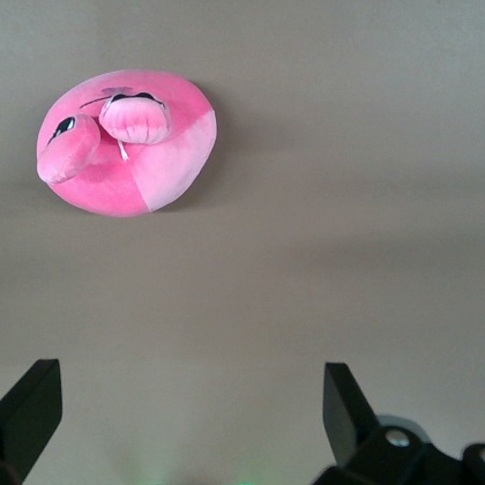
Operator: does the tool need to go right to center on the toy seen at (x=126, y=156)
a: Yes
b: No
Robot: b
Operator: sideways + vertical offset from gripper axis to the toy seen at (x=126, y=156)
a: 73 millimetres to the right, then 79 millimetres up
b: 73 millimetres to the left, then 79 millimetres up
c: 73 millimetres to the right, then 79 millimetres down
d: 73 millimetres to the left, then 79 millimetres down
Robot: b
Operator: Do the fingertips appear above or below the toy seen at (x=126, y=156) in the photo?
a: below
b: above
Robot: a
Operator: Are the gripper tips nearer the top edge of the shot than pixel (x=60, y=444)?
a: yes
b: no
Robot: a
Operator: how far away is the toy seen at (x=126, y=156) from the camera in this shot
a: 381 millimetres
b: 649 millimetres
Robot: a
